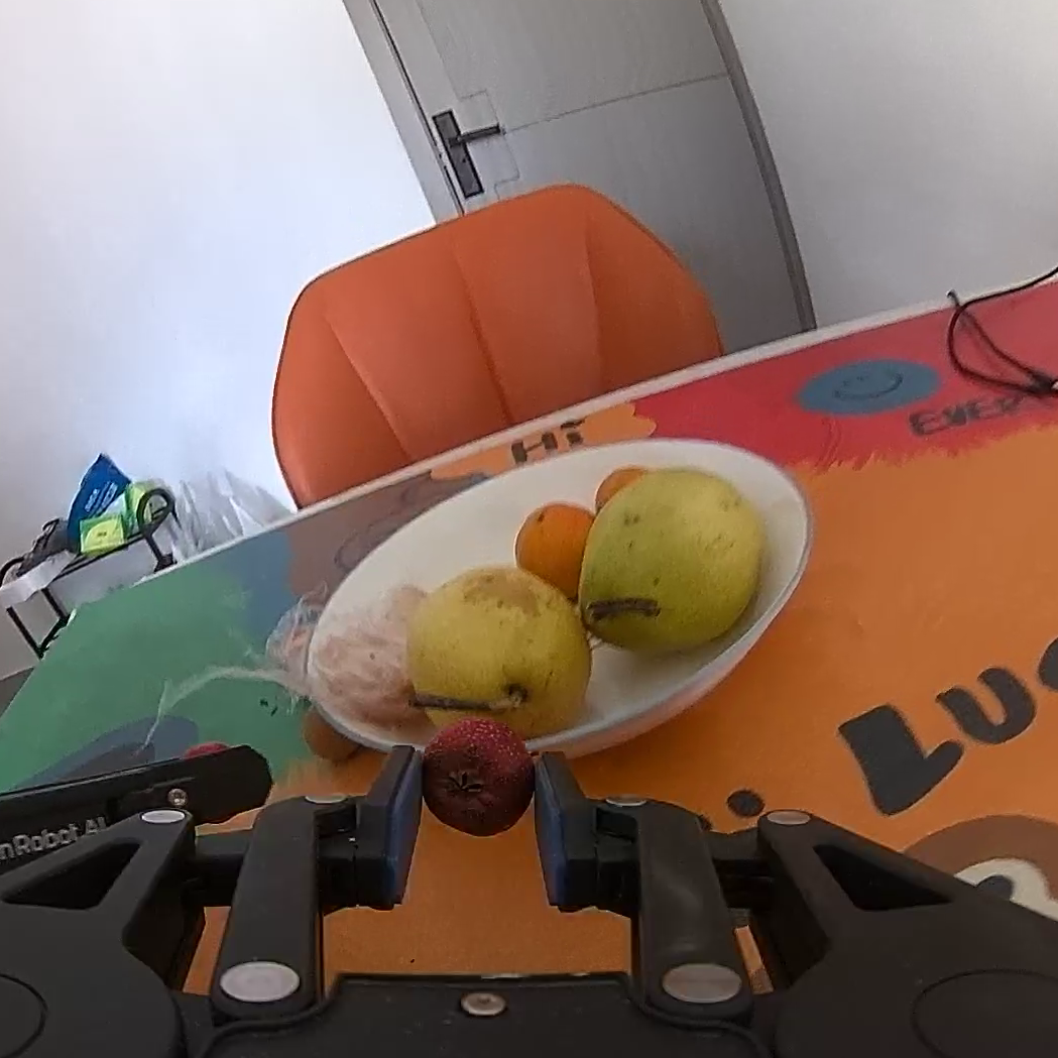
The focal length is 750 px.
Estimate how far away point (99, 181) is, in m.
1.588
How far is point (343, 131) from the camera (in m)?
1.587
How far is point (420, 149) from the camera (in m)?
1.622
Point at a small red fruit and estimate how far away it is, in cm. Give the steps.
Pixel: (474, 765)
Opposite edges: (478, 719), (478, 835)
Span in the image = 835 − 719 = 116 px
Actual span ≈ 2.0 cm
Depth = focal length × actual span ÷ span in the image = 750 × 2.0 ÷ 116 = 12.9 cm
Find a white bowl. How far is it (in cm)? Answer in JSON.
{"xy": [469, 533], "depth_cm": 36.4}
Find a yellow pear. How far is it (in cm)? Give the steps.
Pixel: (497, 641)
Opposite edges: (407, 636), (590, 663)
Span in the image = √((590 − 407)² + (663 − 636)²) = 185 px
Actual span ≈ 5.7 cm
Depth = focal length × actual span ÷ span in the image = 750 × 5.7 ÷ 185 = 23.1 cm
